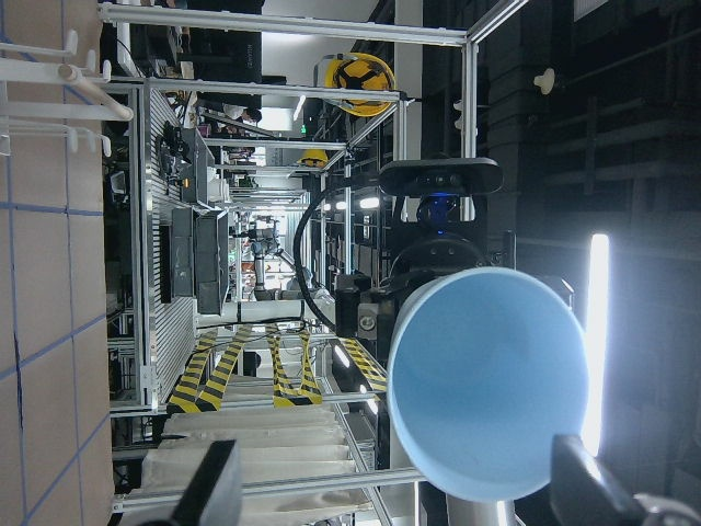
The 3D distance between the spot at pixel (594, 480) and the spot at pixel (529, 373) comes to 8.7 centimeters.
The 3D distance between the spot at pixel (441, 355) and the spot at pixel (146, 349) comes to 176.2 centimeters.
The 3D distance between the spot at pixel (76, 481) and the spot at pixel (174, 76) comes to 161.2 centimeters.
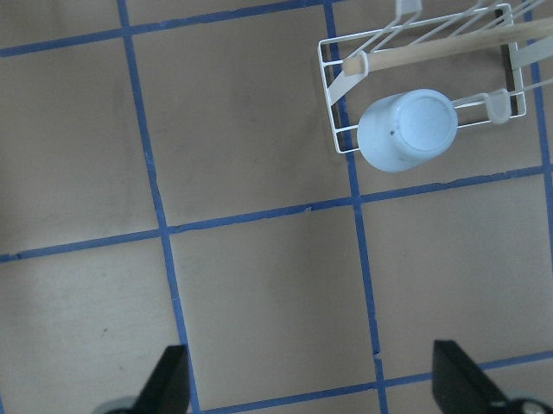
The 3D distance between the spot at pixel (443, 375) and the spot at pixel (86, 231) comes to 45.7 centimeters.
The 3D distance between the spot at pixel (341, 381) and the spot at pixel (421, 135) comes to 34.0 centimeters.
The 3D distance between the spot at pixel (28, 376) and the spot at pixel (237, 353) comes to 26.6 centimeters.
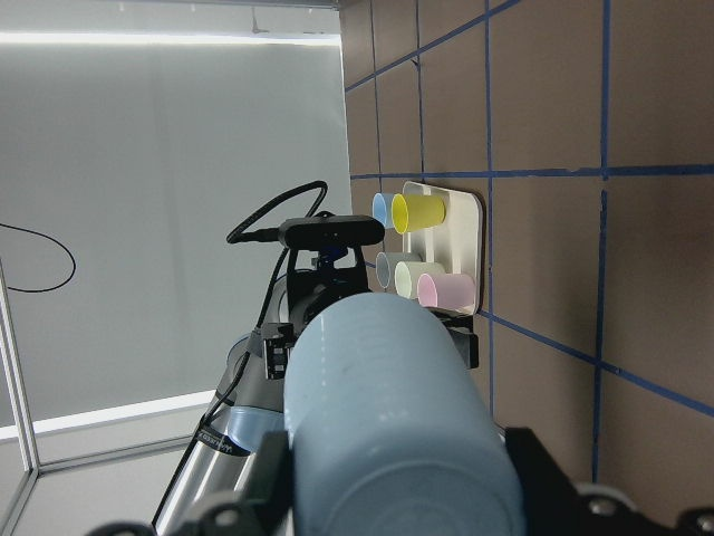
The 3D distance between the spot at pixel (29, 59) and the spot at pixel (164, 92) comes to 49.3 centimeters.
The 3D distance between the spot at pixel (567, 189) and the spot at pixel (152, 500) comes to 132.5 centimeters.
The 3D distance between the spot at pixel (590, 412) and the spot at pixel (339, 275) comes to 45.0 centimeters.
